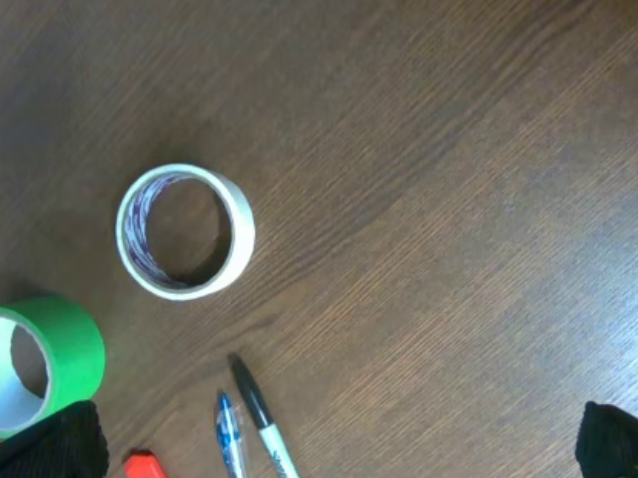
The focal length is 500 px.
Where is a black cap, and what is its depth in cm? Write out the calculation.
Pixel: (249, 391)
Endpoints: (230, 353), (267, 426)
Apparent size = sqrt((267 - 230)**2 + (426 - 353)**2) = 82 px
Real size ~ 5.6 cm
Depth = focal length * real size / apparent size = 500 * 5.6 / 82 = 34.1 cm
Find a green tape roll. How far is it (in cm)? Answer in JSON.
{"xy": [0, 408], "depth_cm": 35.5}
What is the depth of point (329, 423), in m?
0.34
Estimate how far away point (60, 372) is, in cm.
32.8
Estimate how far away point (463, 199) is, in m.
0.32
